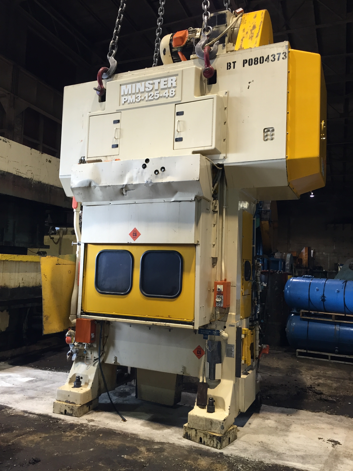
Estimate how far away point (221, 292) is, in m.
3.850
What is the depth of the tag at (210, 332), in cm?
400.3
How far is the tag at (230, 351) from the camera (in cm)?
390.1
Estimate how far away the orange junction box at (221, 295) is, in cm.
391.3
